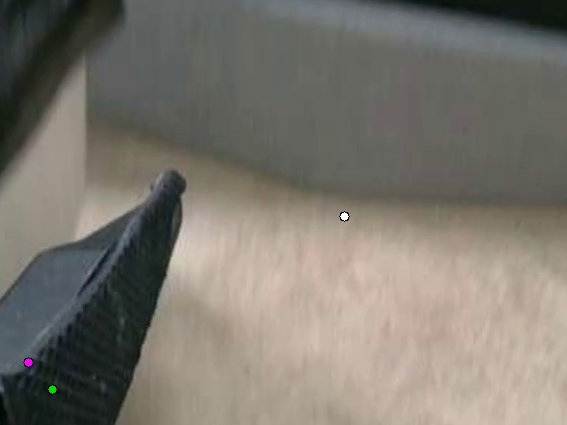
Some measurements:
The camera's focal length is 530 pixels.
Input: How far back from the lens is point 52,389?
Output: 0.08 metres
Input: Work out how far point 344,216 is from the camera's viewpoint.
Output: 0.63 metres
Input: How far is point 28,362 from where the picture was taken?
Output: 0.08 metres
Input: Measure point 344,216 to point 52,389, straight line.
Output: 0.55 metres
